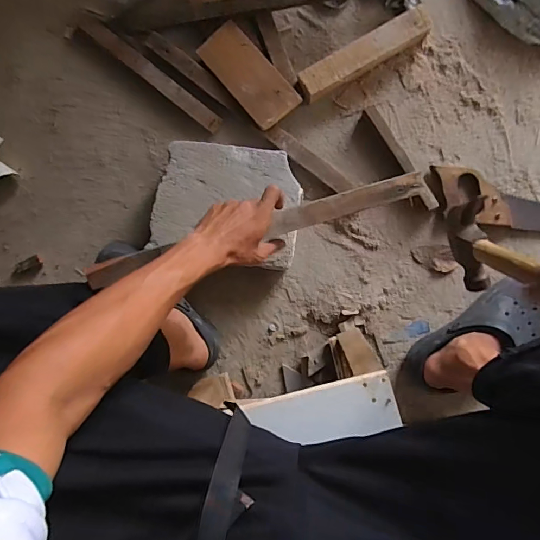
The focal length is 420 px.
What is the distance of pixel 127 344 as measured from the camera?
0.367m

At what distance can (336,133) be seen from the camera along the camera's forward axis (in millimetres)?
759

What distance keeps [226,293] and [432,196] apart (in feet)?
1.305

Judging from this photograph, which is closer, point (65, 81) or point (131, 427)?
point (131, 427)

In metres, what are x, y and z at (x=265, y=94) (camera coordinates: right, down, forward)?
(-0.010, -0.308, 0.720)

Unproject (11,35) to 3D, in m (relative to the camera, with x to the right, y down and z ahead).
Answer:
(-0.508, -0.461, 0.787)

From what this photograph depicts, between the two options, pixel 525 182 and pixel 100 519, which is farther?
pixel 525 182

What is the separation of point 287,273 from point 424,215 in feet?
0.857

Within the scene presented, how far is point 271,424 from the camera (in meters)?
0.512

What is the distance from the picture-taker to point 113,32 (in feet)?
2.531

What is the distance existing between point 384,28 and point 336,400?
0.608 metres

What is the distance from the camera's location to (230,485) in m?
0.361

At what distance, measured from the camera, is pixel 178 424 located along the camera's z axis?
0.441m

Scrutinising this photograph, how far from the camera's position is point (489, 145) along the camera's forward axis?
0.745 metres

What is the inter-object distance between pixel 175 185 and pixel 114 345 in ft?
1.357

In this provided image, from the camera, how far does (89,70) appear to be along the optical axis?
79.1cm

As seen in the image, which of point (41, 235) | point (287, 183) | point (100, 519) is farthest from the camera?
point (41, 235)

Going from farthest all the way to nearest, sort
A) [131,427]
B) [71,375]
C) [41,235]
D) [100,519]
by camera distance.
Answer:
[41,235], [131,427], [100,519], [71,375]

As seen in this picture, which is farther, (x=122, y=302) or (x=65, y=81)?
(x=65, y=81)

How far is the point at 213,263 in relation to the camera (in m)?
0.480

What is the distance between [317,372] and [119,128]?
582 mm

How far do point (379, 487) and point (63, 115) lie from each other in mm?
814

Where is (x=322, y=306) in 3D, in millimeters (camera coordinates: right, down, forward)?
(92, 64, 751)
